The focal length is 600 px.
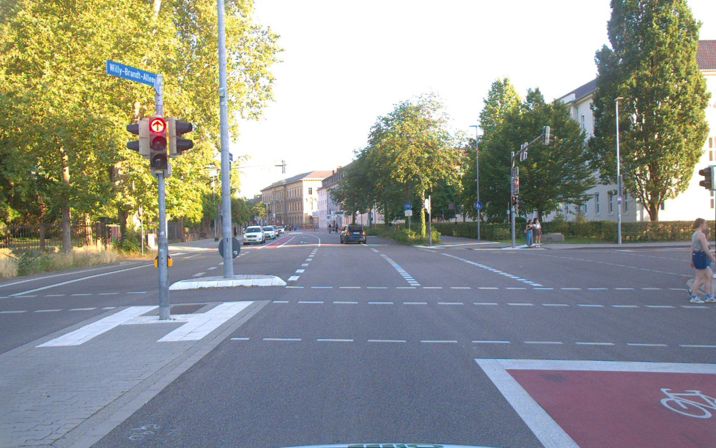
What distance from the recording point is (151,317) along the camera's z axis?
33.4 feet

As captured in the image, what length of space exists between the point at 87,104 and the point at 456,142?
24290 millimetres

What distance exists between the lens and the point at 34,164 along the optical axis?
85.5 feet

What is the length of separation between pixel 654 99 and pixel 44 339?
128 feet

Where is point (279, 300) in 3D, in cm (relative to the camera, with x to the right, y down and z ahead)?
(-169, 154, 1213)

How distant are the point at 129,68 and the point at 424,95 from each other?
36113 millimetres

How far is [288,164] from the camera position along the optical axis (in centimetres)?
4158

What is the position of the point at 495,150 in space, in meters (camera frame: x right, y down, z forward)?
(10.38, -5.24, 47.50)

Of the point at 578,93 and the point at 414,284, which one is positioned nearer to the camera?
the point at 414,284

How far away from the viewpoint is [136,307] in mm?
12023

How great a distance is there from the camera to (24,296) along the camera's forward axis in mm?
15258

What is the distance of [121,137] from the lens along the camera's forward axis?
27.9 meters

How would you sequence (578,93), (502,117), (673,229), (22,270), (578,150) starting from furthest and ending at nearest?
1. (578,93)
2. (502,117)
3. (578,150)
4. (673,229)
5. (22,270)

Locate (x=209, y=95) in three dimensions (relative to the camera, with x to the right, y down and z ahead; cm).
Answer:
(-1081, -832, 4200)

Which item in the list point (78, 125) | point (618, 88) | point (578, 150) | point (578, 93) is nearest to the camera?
point (78, 125)

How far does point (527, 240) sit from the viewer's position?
36.8 meters

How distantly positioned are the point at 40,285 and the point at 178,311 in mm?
9928

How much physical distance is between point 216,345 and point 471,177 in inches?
1846

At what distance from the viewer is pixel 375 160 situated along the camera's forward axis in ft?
150

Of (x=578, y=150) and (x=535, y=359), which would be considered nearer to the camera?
(x=535, y=359)

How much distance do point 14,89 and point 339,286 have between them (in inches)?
685

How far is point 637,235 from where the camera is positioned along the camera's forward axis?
38234 millimetres

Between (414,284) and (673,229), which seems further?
(673,229)
